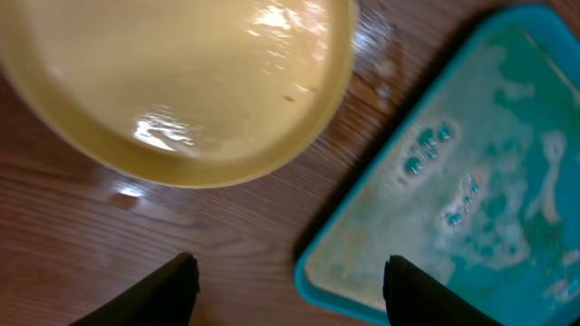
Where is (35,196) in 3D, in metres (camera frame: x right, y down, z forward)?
(-0.180, 0.023, 0.206)

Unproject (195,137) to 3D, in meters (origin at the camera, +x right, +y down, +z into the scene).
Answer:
(-0.066, -0.018, 0.204)

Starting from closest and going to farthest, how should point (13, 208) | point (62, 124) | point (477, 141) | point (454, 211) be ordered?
point (62, 124), point (13, 208), point (477, 141), point (454, 211)

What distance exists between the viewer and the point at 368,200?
0.254 metres

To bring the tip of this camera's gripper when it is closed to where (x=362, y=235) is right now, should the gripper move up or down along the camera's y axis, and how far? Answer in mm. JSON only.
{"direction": "down", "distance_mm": 33}

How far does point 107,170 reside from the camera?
20.8cm

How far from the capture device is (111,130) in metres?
0.189

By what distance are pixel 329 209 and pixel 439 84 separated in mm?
131

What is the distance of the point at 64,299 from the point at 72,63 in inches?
7.86

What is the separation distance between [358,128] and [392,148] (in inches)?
1.31

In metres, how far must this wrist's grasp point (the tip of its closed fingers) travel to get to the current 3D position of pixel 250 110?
0.130

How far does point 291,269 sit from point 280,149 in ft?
0.435

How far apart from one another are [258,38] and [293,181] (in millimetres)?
110

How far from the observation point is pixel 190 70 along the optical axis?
18.6 centimetres

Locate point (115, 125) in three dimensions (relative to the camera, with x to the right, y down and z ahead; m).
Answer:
(-0.114, -0.025, 0.190)

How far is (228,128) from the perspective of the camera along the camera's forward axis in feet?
0.672

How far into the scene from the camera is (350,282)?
295mm

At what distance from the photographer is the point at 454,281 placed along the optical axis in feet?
1.071

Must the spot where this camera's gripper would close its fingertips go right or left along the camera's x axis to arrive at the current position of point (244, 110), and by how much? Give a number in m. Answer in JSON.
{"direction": "left", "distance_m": 0.031}

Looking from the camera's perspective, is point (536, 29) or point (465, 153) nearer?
point (536, 29)

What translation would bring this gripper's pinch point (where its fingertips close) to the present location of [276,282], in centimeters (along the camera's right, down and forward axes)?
(-1.3, 8.1, 18.8)

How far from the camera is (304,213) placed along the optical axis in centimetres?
25.5

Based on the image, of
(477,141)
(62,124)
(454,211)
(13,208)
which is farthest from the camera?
(454,211)

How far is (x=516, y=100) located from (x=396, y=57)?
11.4 centimetres

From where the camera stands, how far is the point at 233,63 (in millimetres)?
188

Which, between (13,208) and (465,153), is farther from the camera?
(465,153)

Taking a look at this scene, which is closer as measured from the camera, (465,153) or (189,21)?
(189,21)
